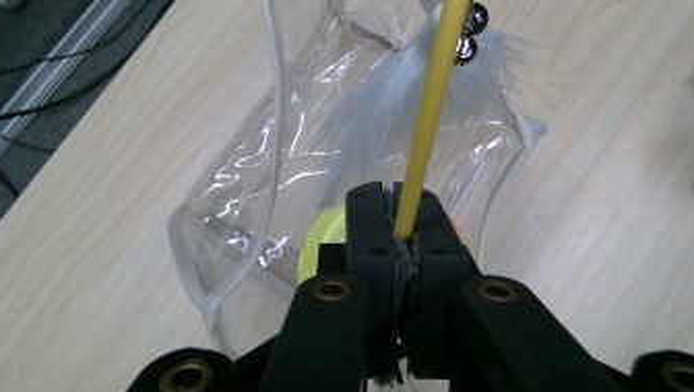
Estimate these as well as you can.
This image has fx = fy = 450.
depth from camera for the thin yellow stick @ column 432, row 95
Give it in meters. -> Roughly 0.085 m from the viewpoint.
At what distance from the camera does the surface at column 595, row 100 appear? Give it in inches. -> Looks like 15.9 in.
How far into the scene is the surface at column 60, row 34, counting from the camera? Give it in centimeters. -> It's about 112.6 cm away.
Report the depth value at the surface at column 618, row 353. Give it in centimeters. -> 36.8 cm.
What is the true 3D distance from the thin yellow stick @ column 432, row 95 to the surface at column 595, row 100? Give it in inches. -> Around 15.2 in, point to point.
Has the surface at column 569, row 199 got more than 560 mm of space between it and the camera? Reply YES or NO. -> NO
